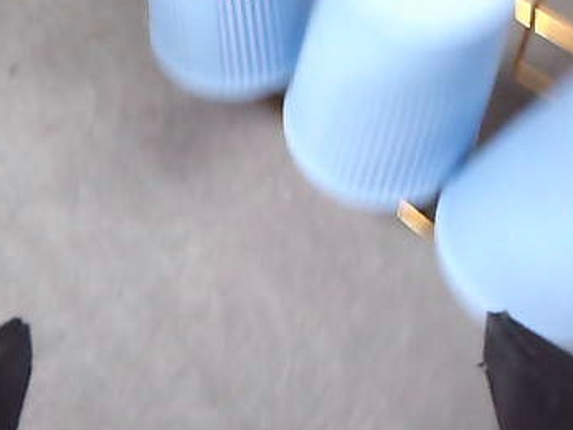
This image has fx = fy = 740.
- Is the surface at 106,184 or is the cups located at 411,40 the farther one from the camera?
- The surface at 106,184
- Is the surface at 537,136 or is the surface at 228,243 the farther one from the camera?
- The surface at 228,243
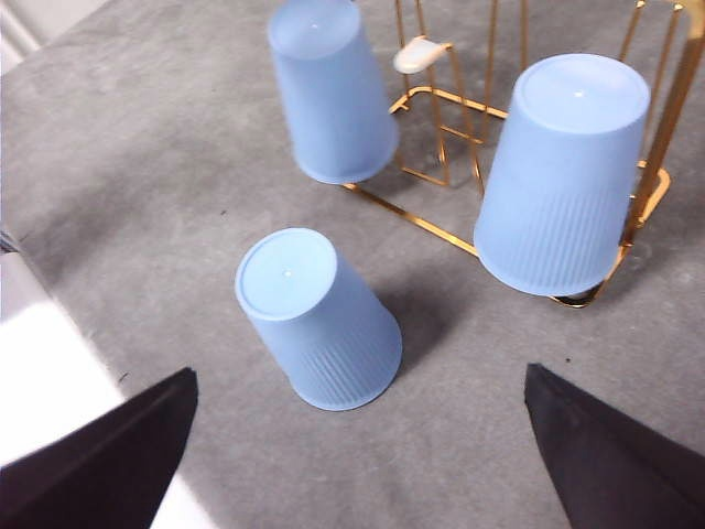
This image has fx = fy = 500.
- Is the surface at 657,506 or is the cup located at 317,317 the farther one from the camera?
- The cup located at 317,317
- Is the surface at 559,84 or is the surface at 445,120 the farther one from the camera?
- The surface at 445,120
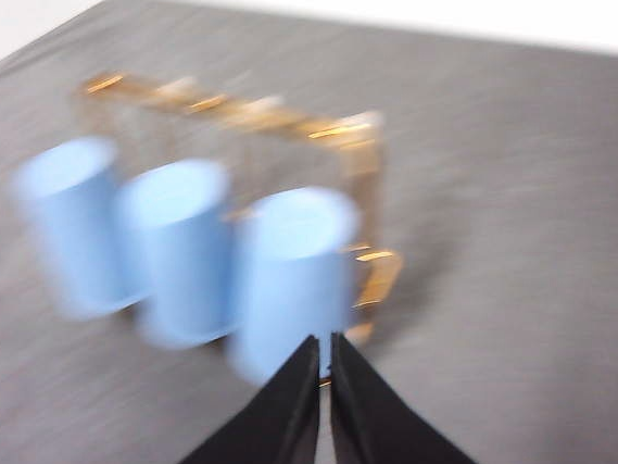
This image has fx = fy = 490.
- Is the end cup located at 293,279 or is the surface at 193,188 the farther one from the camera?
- The surface at 193,188
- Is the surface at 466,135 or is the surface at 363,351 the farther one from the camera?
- The surface at 466,135
